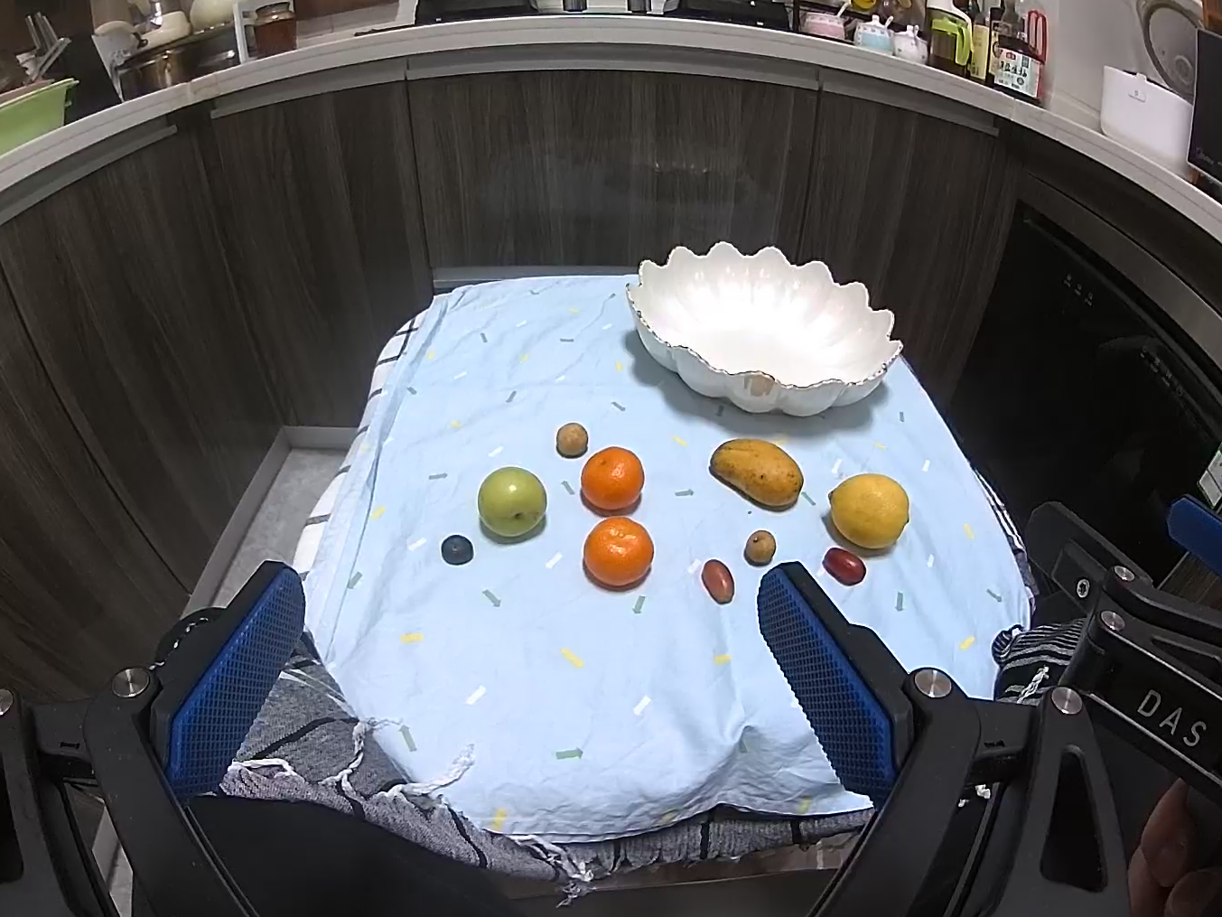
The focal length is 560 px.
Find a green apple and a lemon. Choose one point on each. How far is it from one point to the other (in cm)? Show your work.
Green apple: pixel (511, 503), depth ≈ 36.7 cm
Lemon: pixel (870, 510), depth ≈ 33.0 cm
Gap in the image plane ≈ 24.9 cm
Depth gap = 36.7 − 33.0 = 3.7 cm
Straight-line distance = √(gap in the image plane² + depth gap²) = √(24.9² + 3.7²) = 25.2 cm
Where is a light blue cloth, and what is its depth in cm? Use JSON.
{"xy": [538, 661], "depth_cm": 30.7}
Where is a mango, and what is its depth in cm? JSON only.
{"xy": [757, 472], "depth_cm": 38.8}
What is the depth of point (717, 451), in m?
0.425
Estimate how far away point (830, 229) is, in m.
0.750
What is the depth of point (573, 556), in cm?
37.1
